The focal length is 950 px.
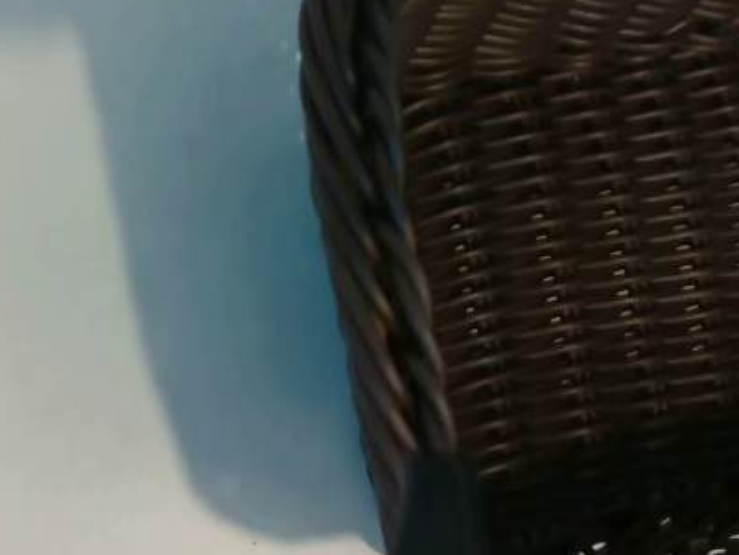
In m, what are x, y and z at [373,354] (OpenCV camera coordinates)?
(0.001, 0.014, 0.176)

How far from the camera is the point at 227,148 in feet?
0.83

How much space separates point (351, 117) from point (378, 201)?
0.02 metres

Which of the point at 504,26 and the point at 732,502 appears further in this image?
the point at 732,502

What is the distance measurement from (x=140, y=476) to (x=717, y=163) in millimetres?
186

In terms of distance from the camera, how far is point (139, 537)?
0.827 feet

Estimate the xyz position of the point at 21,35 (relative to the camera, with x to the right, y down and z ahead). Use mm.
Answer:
(-87, -60, 231)

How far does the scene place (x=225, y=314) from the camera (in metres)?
0.26

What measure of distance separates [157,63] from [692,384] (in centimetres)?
17.9

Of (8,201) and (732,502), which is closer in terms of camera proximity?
(8,201)

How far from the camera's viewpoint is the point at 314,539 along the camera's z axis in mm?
271

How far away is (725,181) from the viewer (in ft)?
0.94

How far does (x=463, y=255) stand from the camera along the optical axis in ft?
0.86

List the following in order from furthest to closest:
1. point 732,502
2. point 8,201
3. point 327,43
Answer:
point 732,502
point 8,201
point 327,43

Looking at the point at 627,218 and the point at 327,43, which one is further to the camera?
the point at 627,218

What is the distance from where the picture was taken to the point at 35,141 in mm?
234

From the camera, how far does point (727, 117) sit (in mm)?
285

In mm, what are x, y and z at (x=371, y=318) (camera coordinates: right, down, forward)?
(0, 7, 174)

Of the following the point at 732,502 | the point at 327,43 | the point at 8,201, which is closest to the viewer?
the point at 327,43

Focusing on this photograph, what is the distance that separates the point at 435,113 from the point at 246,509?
119mm

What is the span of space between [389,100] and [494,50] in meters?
0.09

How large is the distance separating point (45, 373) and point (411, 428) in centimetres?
11.0

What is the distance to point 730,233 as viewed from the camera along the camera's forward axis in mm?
290
